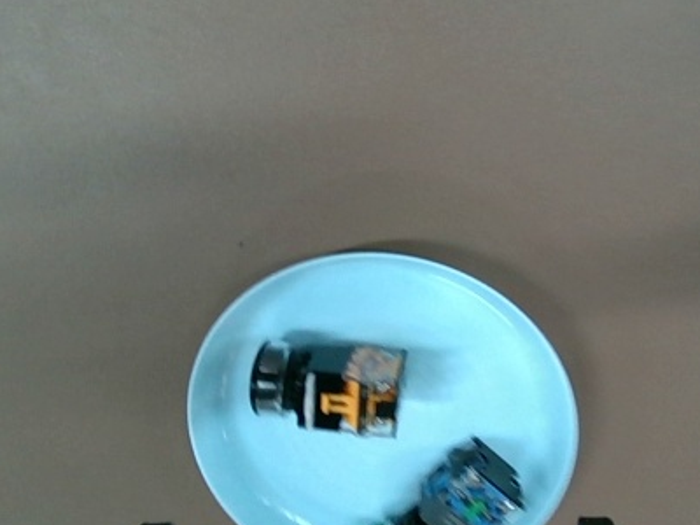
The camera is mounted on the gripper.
**Question:** How far apart are the plate at 298,490 and the spot at 329,385 in real space, point to point?
**Answer:** roughly 88 mm

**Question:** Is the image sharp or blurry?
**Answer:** Somewhat blurry

**Question:** How far away from the viewer does the plate at 298,490 sit?
**Answer:** roughly 352 mm

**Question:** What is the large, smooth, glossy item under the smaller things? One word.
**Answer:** Plate

**Question:** Give me the range from the camera to the point at 130,9.
**Answer:** roughly 291 mm

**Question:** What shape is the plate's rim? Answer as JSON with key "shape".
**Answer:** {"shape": "round"}

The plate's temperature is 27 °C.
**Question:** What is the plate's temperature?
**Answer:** The plate's temperature is 27 °C.

